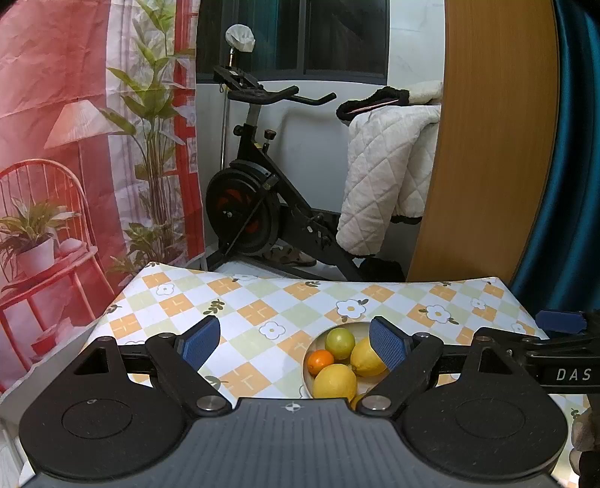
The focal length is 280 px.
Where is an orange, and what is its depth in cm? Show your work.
Pixel: (321, 362)
Edges: (307, 369), (330, 352)
Size in pixels = √((330 - 307)² + (369 - 352)²) = 29 px
True size ≈ 4.0 cm
Distance from the camera = focal length · true size / size in pixels = 280 · 4.0 / 29 = 38.6 cm
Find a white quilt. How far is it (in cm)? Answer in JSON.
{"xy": [383, 176], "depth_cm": 80.6}
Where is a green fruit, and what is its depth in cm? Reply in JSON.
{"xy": [339, 342], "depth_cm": 39.0}
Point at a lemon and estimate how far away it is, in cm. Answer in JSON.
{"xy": [335, 381], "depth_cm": 32.1}
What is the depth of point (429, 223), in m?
0.686
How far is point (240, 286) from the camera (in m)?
0.574
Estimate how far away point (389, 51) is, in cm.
97.3
